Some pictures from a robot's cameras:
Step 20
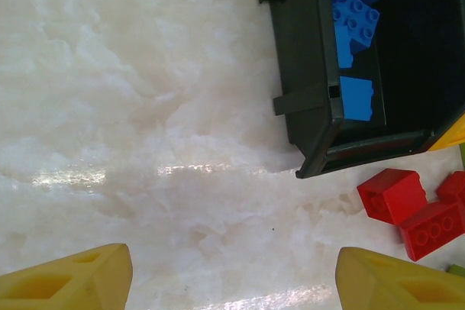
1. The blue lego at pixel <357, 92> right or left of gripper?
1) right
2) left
1
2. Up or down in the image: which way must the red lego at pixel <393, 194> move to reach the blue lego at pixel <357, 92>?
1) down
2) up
2
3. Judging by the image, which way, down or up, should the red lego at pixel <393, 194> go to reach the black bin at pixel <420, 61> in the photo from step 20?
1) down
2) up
2
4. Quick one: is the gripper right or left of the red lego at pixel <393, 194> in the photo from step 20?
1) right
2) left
2
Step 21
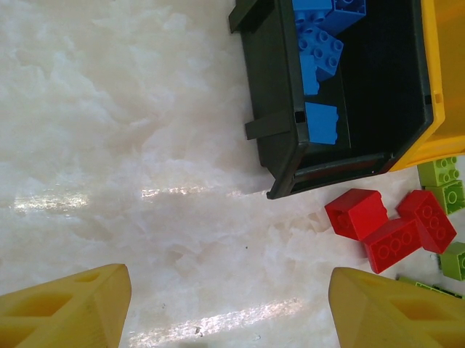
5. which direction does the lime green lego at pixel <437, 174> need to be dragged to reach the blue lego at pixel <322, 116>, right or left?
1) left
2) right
1
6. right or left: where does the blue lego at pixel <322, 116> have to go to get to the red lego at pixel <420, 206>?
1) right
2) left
1
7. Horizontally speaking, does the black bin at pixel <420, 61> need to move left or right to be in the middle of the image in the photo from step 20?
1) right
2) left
2
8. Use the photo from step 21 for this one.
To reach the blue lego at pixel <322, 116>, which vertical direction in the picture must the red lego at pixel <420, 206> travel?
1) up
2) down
1
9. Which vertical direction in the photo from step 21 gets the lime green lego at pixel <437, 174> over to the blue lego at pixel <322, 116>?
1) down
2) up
2
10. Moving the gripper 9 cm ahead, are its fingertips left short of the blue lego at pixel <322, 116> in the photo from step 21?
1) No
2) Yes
2
